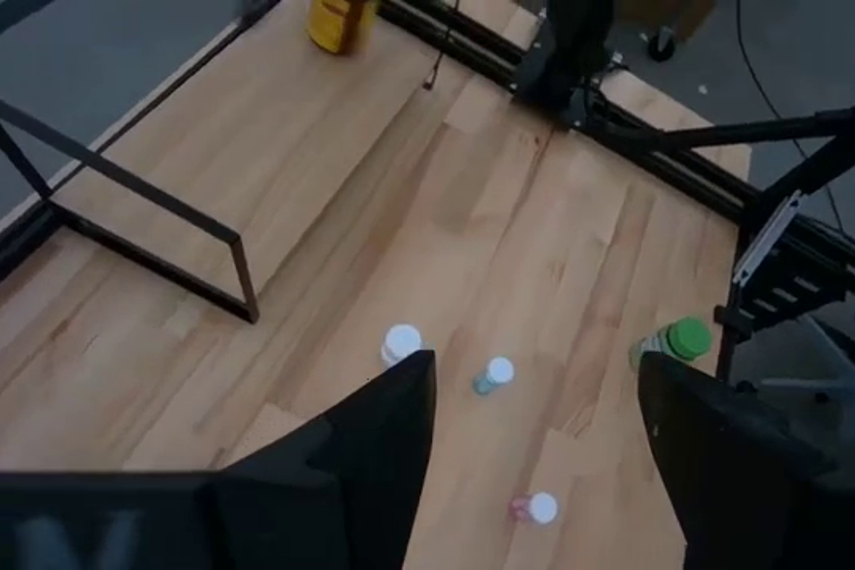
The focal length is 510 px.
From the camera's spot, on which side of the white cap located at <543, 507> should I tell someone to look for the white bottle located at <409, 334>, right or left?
left
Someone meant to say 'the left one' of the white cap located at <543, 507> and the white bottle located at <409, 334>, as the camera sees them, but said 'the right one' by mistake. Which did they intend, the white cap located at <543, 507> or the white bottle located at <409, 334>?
the white bottle
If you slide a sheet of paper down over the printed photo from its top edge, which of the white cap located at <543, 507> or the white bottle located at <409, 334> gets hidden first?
the white bottle
